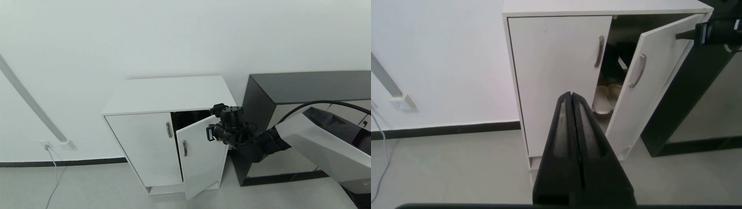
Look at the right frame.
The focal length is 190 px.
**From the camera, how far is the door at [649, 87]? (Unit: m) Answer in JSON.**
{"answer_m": 0.608}

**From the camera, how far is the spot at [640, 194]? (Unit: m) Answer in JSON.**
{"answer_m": 0.934}

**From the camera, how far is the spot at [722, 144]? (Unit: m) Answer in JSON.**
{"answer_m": 1.109}

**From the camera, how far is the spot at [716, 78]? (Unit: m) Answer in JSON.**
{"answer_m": 0.663}

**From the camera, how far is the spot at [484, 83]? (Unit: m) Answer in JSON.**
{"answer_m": 0.894}

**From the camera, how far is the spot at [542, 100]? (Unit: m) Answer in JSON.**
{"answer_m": 0.614}

